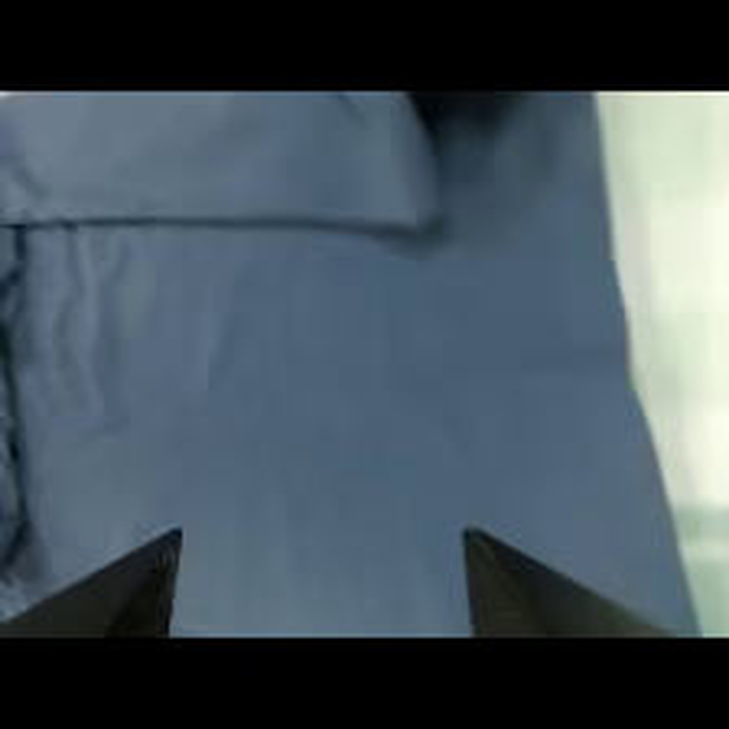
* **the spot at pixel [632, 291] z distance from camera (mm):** 279
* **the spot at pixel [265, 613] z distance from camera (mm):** 453
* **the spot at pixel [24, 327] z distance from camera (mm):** 564
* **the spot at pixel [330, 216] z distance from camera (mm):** 357
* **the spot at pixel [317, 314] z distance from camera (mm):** 379
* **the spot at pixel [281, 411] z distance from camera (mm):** 411
